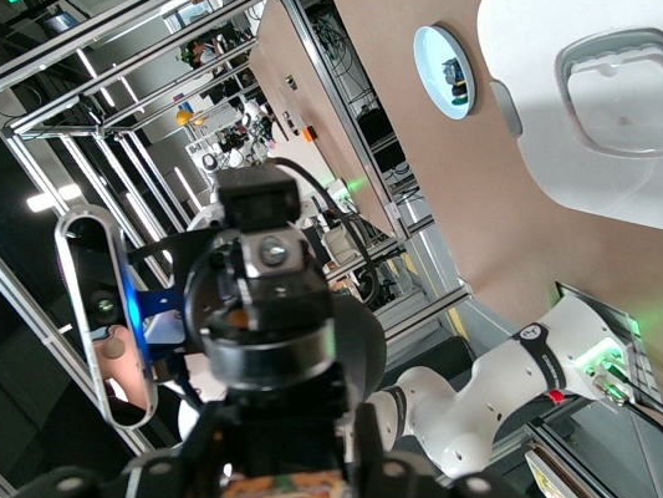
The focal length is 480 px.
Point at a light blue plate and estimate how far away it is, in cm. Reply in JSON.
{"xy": [437, 46], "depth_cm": 87.5}
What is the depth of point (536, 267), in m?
1.015
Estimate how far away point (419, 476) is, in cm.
11.4
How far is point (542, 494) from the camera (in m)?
2.020
